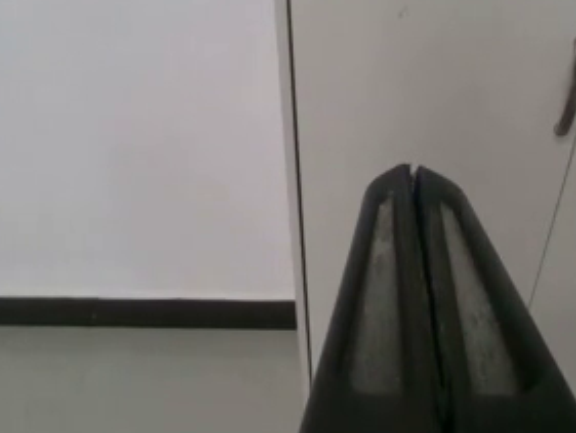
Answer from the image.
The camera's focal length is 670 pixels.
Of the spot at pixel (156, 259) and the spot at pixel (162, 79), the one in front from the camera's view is the spot at pixel (162, 79).
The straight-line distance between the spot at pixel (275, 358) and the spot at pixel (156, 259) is 291 millimeters.
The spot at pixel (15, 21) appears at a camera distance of 959 millimeters.
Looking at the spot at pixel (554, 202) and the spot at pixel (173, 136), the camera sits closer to the spot at pixel (554, 202).
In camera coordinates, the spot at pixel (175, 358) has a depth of 1312 millimeters.
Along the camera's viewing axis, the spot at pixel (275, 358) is 1297 millimeters out.
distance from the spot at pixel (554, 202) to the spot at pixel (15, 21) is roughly 749 millimeters
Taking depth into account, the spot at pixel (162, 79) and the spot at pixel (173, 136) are 100 millimeters apart.
